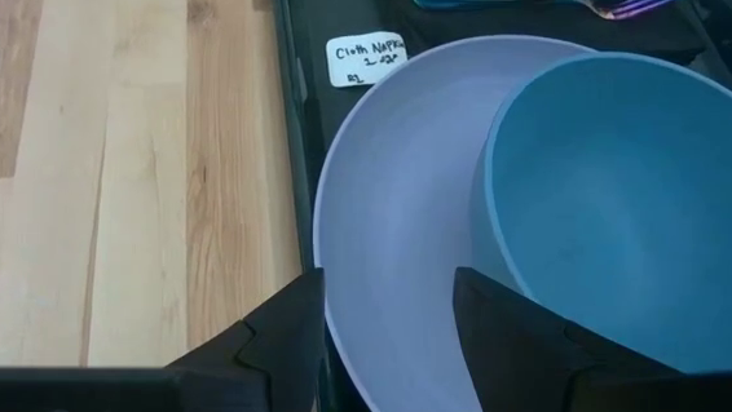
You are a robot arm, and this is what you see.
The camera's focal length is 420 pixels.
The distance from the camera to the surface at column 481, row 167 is 15.7 centimetres.
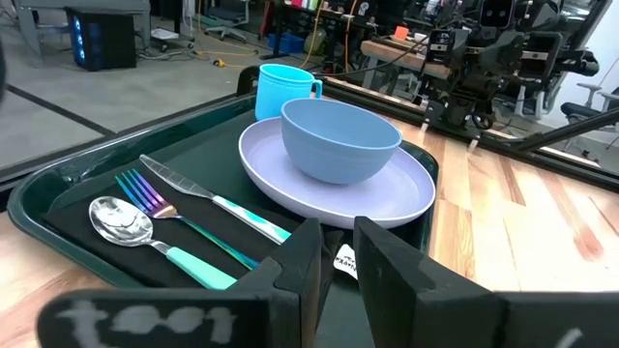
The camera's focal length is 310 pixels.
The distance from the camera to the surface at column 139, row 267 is 23.8 centimetres.
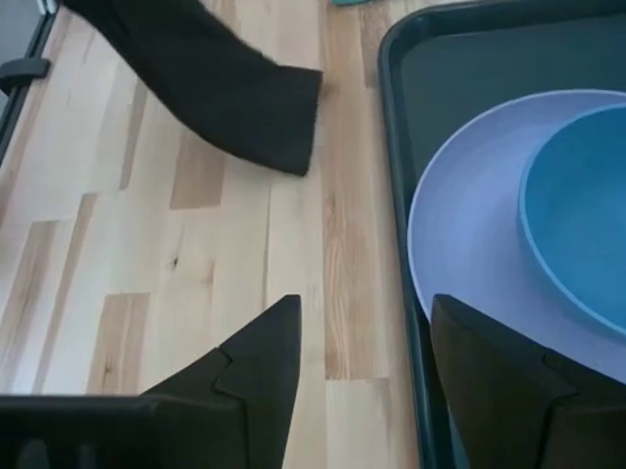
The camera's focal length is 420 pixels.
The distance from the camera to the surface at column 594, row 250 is 28.0 centimetres.
